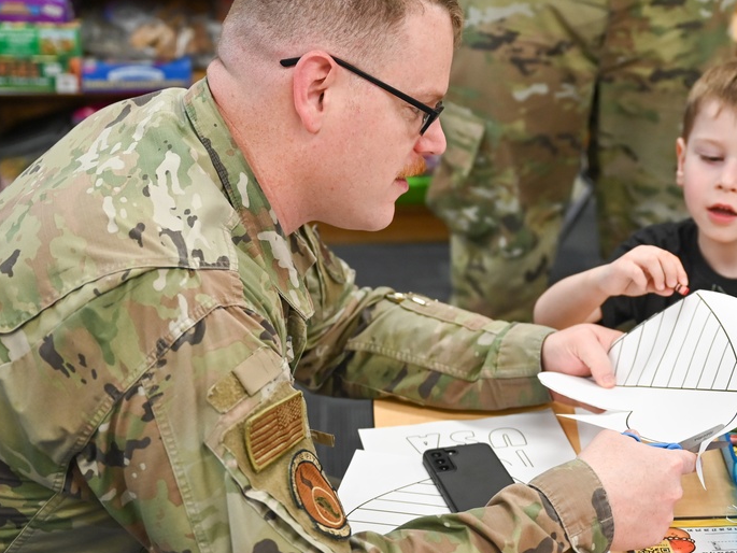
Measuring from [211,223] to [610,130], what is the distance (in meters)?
1.44

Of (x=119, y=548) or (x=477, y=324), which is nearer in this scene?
(x=119, y=548)

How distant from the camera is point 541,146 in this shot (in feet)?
7.41

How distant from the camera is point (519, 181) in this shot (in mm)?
2280

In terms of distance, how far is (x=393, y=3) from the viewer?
3.57 ft

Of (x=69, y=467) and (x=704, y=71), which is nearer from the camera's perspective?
(x=69, y=467)

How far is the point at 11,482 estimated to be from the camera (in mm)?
1023

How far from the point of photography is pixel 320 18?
1.08m

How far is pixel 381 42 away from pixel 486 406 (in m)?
0.53

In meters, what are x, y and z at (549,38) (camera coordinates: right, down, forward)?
(0.36, -0.47, 2.18)

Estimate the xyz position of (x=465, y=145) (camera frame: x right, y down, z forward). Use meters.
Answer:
(0.20, -0.27, 2.27)

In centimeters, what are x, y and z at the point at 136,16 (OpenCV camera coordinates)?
(-74, -83, 360)

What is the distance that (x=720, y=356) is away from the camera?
48.7 inches

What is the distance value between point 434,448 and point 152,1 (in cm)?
268

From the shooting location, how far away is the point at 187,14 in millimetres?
3646

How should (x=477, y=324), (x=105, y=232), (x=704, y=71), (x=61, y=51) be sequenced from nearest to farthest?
1. (x=105, y=232)
2. (x=477, y=324)
3. (x=704, y=71)
4. (x=61, y=51)

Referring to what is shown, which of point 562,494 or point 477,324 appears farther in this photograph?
point 477,324

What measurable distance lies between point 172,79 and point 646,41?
70.6 inches

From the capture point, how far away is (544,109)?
2.22 m

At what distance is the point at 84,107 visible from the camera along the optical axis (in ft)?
12.6

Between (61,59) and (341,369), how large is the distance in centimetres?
234

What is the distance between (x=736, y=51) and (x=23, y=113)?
2401 mm

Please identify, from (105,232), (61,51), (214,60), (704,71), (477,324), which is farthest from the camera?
(61,51)
